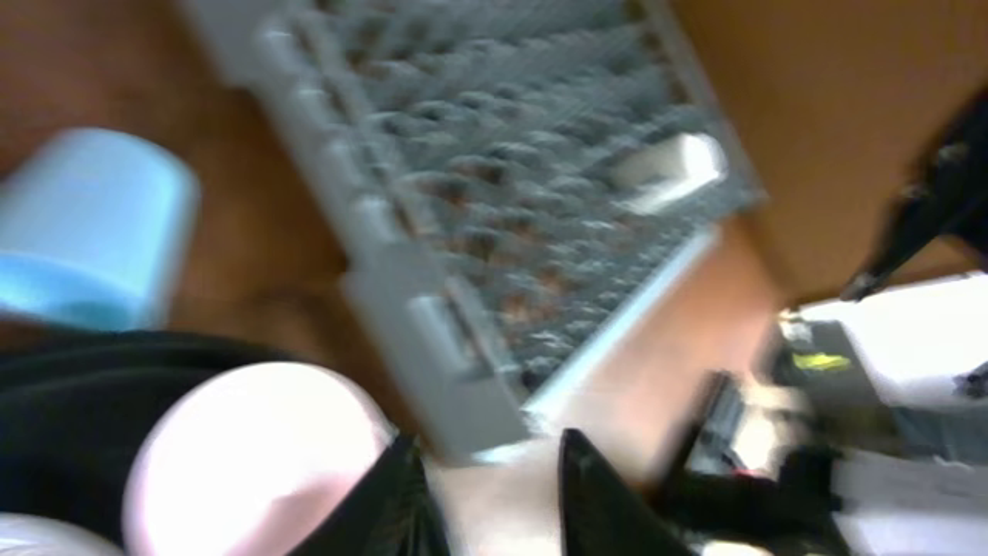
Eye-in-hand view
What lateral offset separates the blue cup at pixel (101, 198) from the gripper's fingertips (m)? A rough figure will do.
Left 0.19 m.
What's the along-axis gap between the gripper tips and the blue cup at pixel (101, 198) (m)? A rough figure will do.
Approximately 0.16 m.
